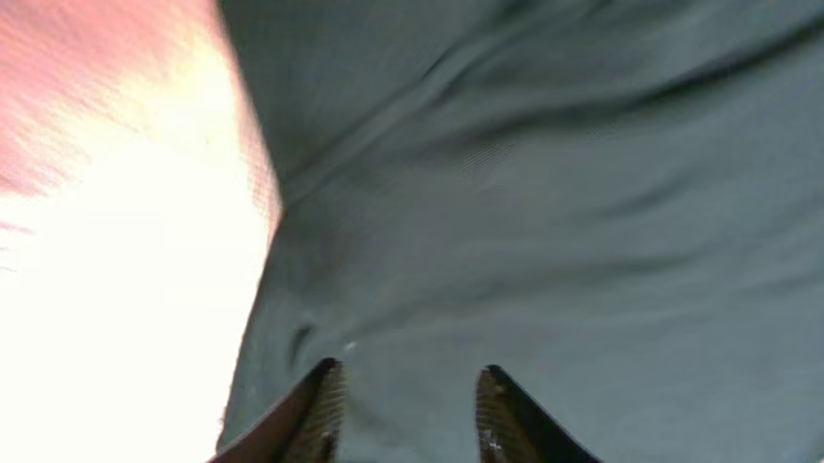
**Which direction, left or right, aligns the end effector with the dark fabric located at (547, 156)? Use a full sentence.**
To grasp the dark fabric located at (547, 156), the jaws have to slide right.

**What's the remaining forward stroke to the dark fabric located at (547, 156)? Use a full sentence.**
Looking down the gripper's axis, the fingertips are behind the dark fabric located at (547, 156) by 4.4 in.

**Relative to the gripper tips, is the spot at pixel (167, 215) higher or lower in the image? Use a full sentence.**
The spot at pixel (167, 215) is higher in the image.

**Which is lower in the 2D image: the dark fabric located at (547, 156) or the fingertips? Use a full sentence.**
The fingertips are lower in the 2D image.

